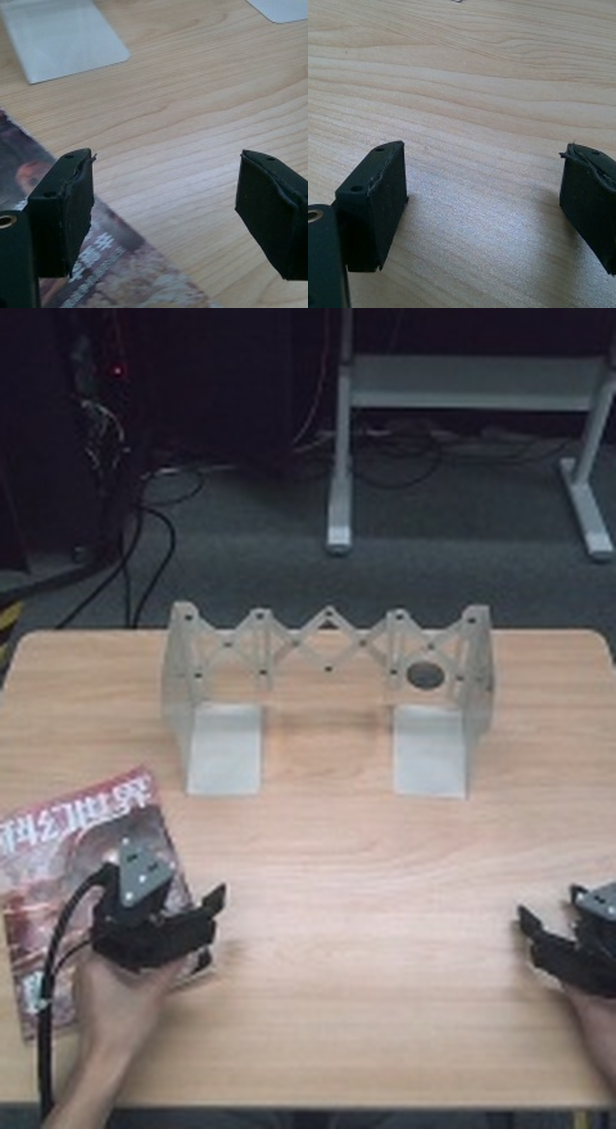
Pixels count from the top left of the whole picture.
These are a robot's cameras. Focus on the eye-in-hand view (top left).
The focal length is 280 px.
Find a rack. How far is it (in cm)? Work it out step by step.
Pixel: (62, 35)
Opposite edges: (13, 43), (105, 20)
Apparent size = √((105 − 13)² + (43 − 20)²) = 95 px
Physical size ≈ 8.5 cm
Distance = focal length × physical size ÷ apparent size = 280 × 8.5 ÷ 95 = 25.1 cm
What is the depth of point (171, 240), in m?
0.142
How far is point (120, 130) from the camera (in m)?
0.184
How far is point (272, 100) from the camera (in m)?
0.208
